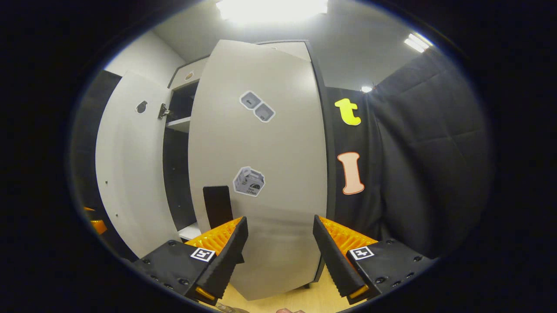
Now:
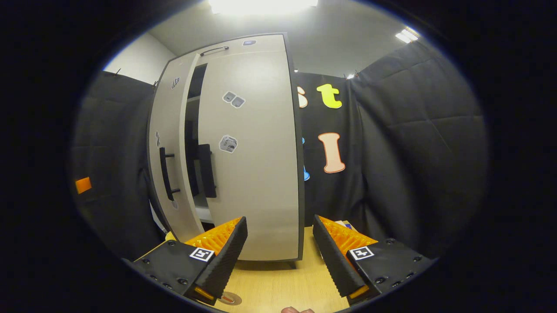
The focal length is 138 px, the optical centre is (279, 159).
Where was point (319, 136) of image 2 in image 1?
[338, 156]
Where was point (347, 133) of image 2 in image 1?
[366, 151]
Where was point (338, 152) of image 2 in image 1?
[358, 173]
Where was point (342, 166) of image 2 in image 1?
[361, 187]
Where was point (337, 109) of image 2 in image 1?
[356, 126]
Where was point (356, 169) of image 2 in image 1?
[374, 190]
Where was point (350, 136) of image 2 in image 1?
[370, 155]
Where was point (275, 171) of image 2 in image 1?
[305, 210]
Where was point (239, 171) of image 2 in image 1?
[263, 209]
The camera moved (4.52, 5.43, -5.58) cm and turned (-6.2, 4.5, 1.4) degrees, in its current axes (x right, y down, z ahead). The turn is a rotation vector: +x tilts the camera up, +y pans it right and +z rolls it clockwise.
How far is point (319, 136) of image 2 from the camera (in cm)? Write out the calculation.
In image 1: (338, 156)
Lens distortion: small
With the camera's turn undone = (338, 156) rotated by (6.2, -4.5, -1.4) degrees = (326, 140)
Shift in x = 326 - 319 = 7 px, too small to triangulate
Depth by eye ≈ 93.9 cm
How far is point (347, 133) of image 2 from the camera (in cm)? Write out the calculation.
In image 1: (366, 151)
Lens distortion: too large to triangulate
Depth by eye ≈ 100.0 cm
